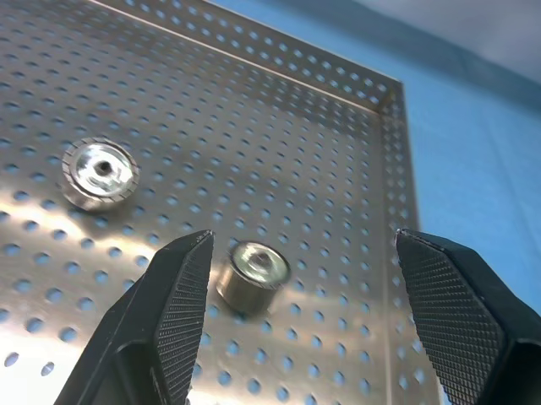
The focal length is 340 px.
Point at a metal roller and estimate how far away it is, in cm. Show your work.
Pixel: (256, 270)
Edge pixels: (229, 305), (272, 249)
Apparent size = sqrt((272 - 229)^2 + (305 - 249)^2) = 71 px
True size: about 4.1 cm
Distance = focal length * true size / apparent size = 340 * 4.1 / 71 = 19.6 cm
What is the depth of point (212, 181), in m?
0.253
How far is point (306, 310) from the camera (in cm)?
21.1
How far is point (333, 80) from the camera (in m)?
0.364
